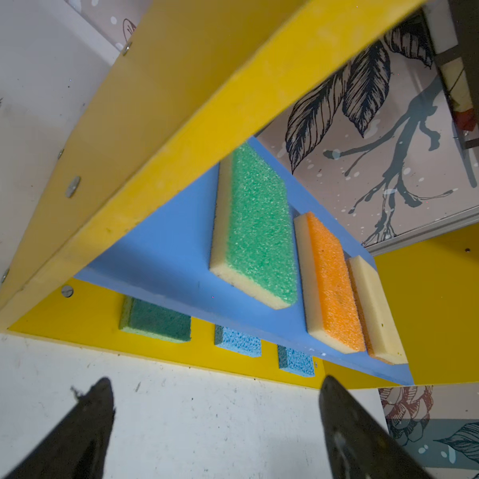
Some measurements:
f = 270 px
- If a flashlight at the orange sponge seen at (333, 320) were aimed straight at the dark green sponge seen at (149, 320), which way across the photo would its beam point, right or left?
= left
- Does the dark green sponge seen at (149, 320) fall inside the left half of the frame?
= yes
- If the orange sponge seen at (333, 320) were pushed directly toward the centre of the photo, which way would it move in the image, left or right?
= left
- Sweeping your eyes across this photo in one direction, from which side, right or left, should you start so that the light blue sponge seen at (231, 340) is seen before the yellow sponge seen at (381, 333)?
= left
